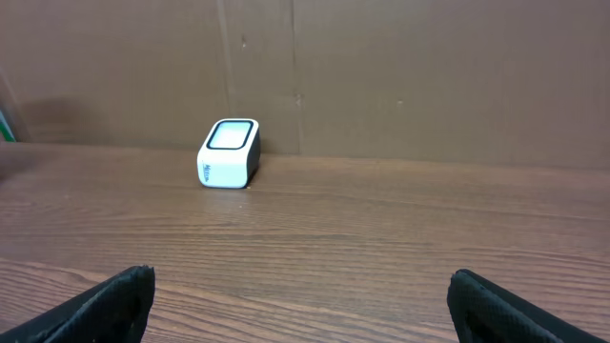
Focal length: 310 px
The white barcode scanner lies roughly 44.2 cm from the fingertips.
